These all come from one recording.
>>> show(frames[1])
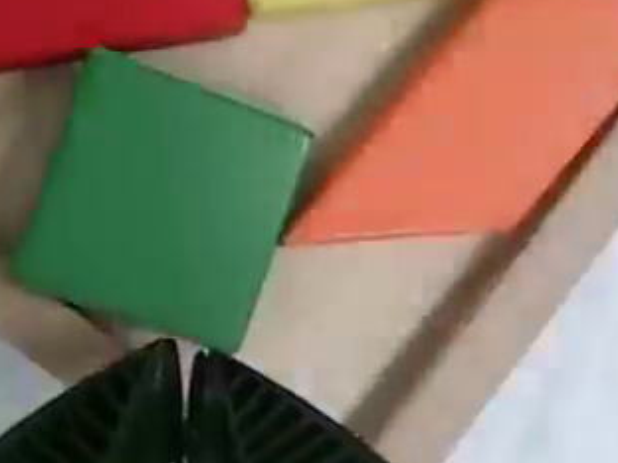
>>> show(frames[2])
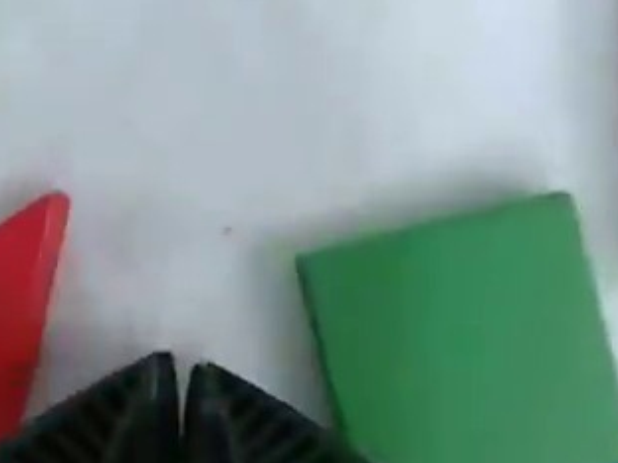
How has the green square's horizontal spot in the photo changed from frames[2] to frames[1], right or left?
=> Left
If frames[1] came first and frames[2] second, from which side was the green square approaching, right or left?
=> Left
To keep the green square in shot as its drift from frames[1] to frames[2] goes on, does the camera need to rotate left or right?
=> Right
